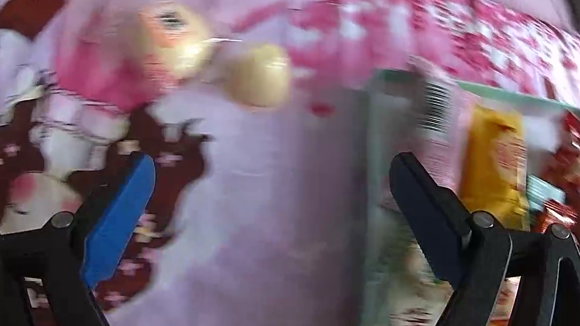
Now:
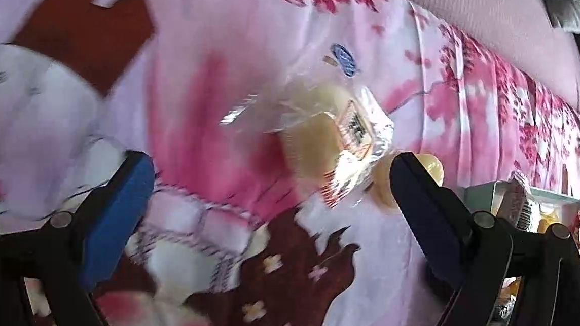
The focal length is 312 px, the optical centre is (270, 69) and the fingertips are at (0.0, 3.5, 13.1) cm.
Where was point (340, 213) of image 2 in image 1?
[189, 105]
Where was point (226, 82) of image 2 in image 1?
[102, 21]
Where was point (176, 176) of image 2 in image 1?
[67, 83]
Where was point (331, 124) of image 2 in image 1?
[142, 18]
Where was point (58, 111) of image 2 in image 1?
[6, 56]
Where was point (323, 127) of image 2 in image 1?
[137, 23]
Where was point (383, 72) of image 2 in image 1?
out of view
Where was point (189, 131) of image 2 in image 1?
[77, 53]
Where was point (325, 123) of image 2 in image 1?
[138, 19]
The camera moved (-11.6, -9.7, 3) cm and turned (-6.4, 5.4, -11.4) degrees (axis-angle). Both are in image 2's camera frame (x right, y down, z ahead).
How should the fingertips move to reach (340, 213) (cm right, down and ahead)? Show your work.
Match in image 1: (189, 105)
Lens distortion: large, but it mostly cancels out here
Without the rotation = (189, 105) rotated by (6.4, -5.4, 11.4) degrees = (155, 51)
Disparity in x = 155 - 340 = -185 px
Pixels from centre = 155 - 270 = -115 px
Depth = (focal length * move right - pixels from centre * move ahead) / disparity = (312 * (-11.6) - (-115) * 3) / (-185) = (-3619.2 - (-345)) / (-185) = -3274.2 / (-185) = 17.7 cm
Right of the camera: about 4.4 cm
Down from the camera: about 9.0 cm
Offset = (right, down, depth) - fingertips = (4.4, 9.0, 17.7) - (0.0, 3.5, 13.1) = (4.4, 5.5, 4.6) cm
Between the fingers? no
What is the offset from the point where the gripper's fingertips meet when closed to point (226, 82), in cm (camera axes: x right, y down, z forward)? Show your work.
Match in image 1: (102, 21)
Lens distortion: too large to triangulate
Estimated depth: about 17.8 cm
Right of the camera = (x - centre x) * depth / focal length = (226 - 270) * 17.8 / 312 = -2.5 cm
Down from the camera = (y - centre y) * depth / focal length = (82 - 69) * 17.8 / 312 = 0.7 cm
Offset = (right, down, depth) - fingertips = (-2.5, 0.7, 17.8) - (0.0, 3.5, 13.1) = (-2.5, -2.8, 4.7) cm
Between the fingers? no
